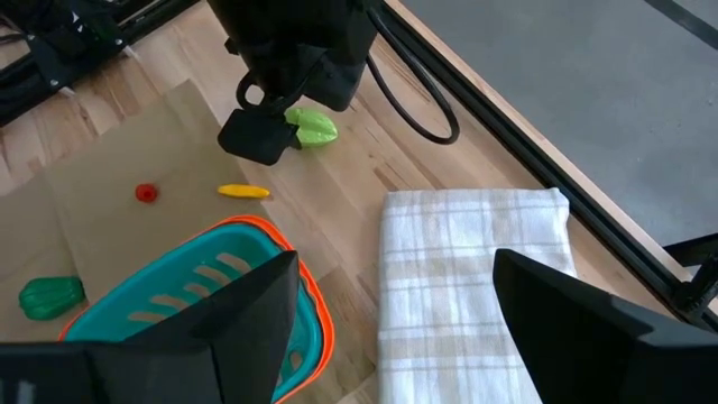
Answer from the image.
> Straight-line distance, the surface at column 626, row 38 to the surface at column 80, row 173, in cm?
approx. 190.8 centimeters
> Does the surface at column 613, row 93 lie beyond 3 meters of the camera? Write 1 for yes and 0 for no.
0
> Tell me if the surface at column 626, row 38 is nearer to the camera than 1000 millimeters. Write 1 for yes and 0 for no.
0
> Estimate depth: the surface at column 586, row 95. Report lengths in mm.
approx. 1440 millimeters
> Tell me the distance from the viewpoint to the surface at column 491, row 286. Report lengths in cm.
approx. 36.6 centimeters
